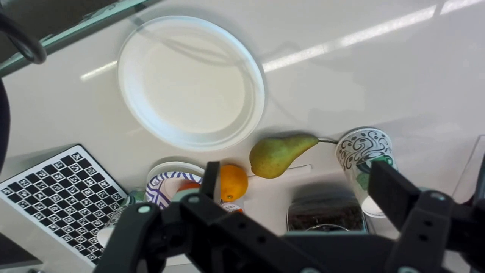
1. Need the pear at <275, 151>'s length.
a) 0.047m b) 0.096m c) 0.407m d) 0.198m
b
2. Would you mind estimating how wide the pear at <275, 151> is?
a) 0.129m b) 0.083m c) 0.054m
c
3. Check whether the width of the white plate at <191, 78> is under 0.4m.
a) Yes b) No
a
